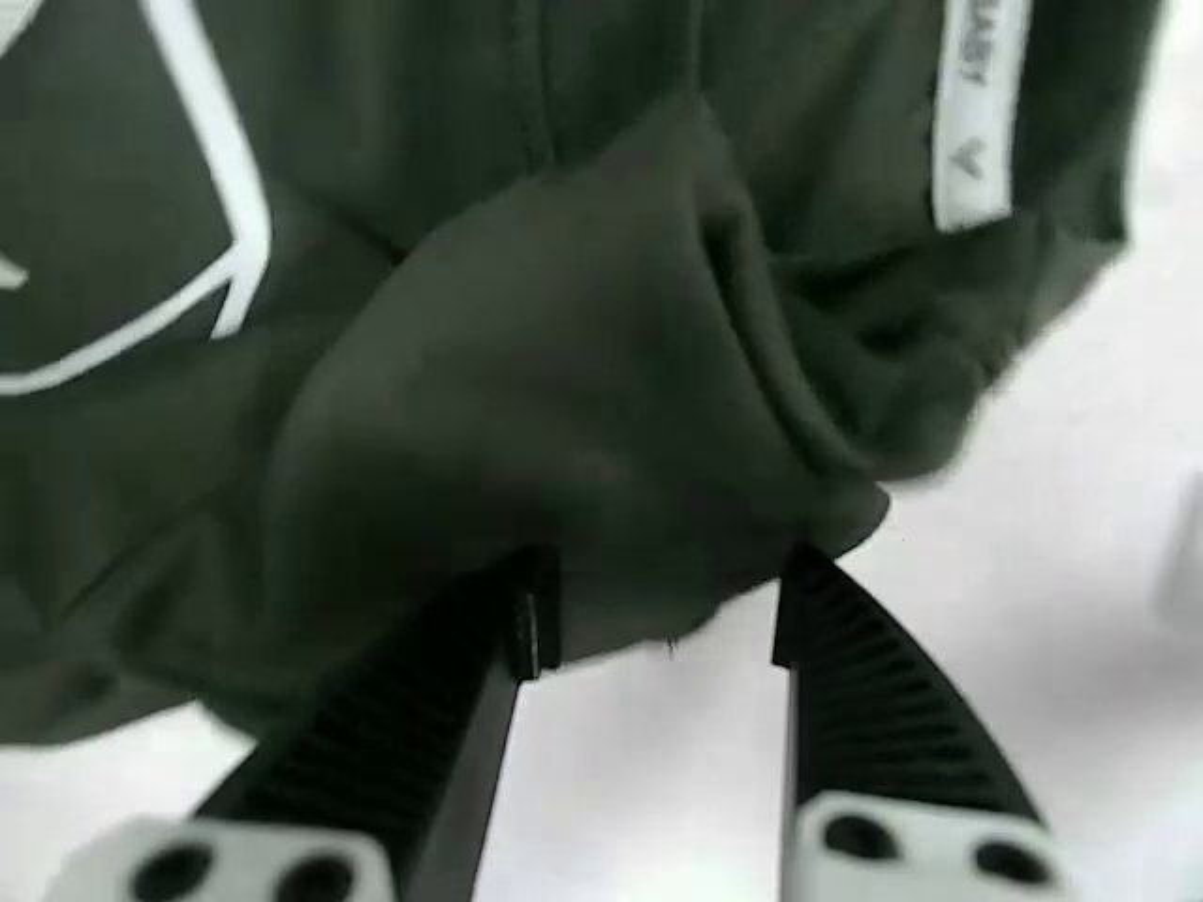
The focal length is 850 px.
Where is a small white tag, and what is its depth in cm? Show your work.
Pixel: (984, 55)
Edges: (937, 110), (1015, 118)
Size in the image = √((1015 − 937)² + (118 − 110)²) = 78 px
Physical size ≈ 1.1 cm
Distance = focal length × physical size / size in the image = 850 × 1.1 / 78 = 12.0 cm
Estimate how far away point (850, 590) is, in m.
0.117
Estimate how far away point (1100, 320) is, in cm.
14.7
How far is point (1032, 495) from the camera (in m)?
0.160
